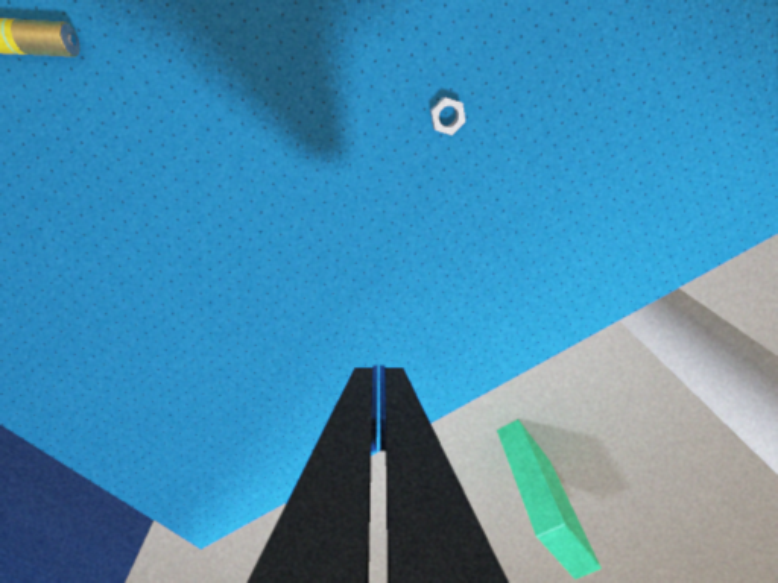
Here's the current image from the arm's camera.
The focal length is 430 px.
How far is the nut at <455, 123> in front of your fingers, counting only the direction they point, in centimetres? Estimated 11.8 centimetres.
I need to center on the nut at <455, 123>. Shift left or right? Should be right.
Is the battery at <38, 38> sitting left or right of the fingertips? That's left.
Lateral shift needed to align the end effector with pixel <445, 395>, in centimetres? My estimate is 4.9 centimetres right.
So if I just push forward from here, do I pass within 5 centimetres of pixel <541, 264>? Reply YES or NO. NO
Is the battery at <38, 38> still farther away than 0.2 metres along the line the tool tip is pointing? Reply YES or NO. NO
